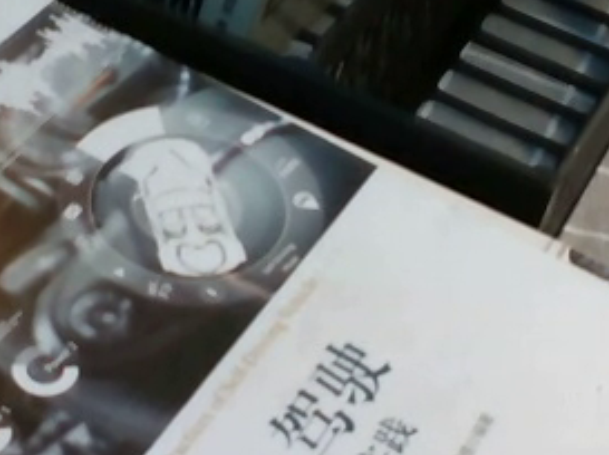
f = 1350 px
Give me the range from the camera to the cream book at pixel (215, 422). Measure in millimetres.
about 301 mm
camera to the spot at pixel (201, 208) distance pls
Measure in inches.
about 13.5 in
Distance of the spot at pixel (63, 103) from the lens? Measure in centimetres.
about 36.0 cm
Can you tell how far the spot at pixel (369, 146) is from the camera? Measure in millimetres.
about 400 mm
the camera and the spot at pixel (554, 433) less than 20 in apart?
yes
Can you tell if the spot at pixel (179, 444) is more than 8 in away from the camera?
yes
